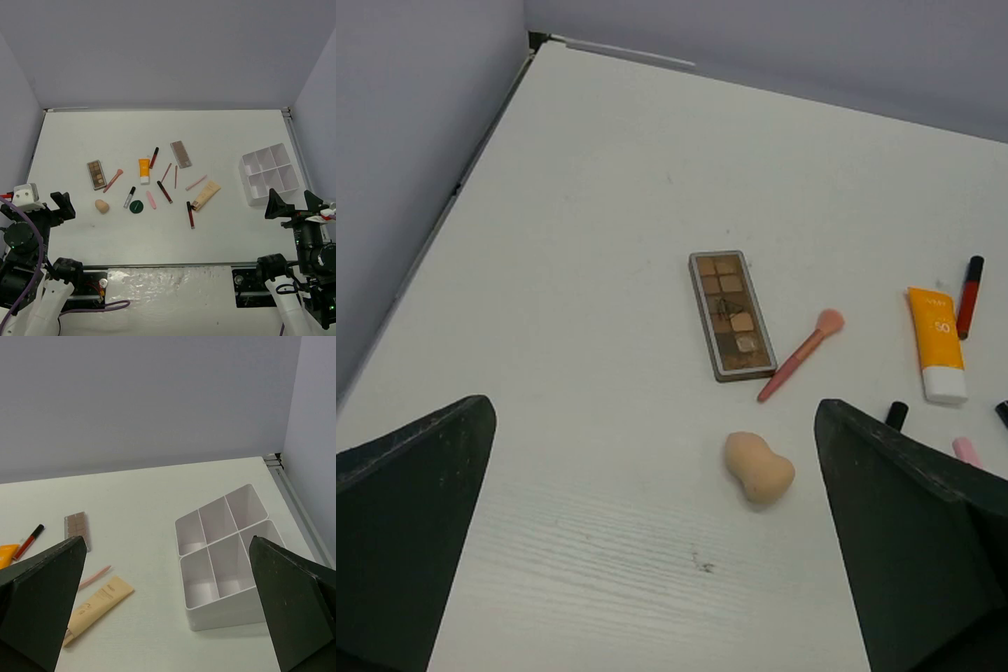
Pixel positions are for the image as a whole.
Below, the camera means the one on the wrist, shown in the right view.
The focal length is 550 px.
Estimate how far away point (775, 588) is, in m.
0.37
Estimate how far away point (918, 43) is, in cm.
62.8
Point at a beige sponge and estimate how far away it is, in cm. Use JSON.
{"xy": [759, 468], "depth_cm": 38.2}
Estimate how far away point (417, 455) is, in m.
0.11
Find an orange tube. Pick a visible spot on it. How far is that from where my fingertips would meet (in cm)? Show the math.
Where the fingertips would meet: at (654, 407), depth: about 14.9 cm
Orange tube: at (935, 344), depth: about 47.1 cm
Forward = object depth - fingertip depth = 47.1 - 14.9 = 32.2 cm
Right of the fingertips: about 23.2 cm
Down from the fingertips: about -1.8 cm
Straight-line distance = sqrt(forward^2 + right^2 + down^2) = sqrt(32.2^2 + 23.2^2 + (-1.8)^2) = 39.7 cm
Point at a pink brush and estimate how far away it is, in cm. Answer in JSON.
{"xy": [801, 353], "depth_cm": 46.2}
